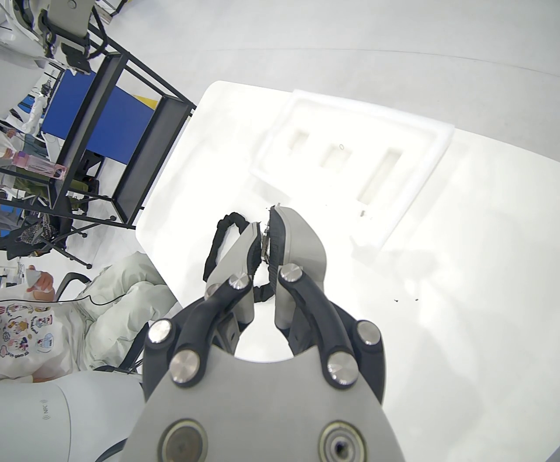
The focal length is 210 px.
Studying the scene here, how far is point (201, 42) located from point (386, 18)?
5.547 feet

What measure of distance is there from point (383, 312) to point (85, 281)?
1289mm

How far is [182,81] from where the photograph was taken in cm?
193.8

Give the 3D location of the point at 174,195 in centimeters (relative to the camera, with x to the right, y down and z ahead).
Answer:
(-30.7, -8.5, 64.9)

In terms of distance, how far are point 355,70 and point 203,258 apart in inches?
47.58

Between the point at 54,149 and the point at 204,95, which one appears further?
the point at 54,149

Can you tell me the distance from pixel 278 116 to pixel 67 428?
711 millimetres

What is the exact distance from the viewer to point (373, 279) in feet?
1.072

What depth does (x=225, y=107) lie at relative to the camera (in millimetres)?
599

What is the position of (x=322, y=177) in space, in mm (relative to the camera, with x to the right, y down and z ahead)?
(89, -83, 375)

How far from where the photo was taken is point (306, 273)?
9.4cm

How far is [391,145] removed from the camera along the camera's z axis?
32.3 centimetres

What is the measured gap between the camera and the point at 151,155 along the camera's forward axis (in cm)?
118.3

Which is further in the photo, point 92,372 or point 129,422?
point 92,372

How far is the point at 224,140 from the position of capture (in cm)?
57.4

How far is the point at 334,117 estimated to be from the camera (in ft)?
1.239

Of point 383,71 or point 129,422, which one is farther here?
point 383,71
